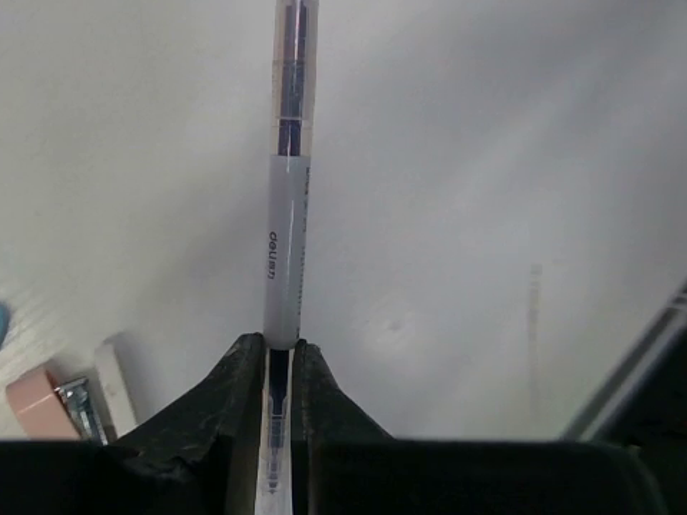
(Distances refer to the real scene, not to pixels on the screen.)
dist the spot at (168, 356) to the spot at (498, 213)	185 mm
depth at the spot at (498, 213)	307 mm
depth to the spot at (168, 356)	232 mm
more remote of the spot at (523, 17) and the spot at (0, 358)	the spot at (523, 17)
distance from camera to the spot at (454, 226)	295 mm
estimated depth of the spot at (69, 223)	220 mm
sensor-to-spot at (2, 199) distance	210 mm
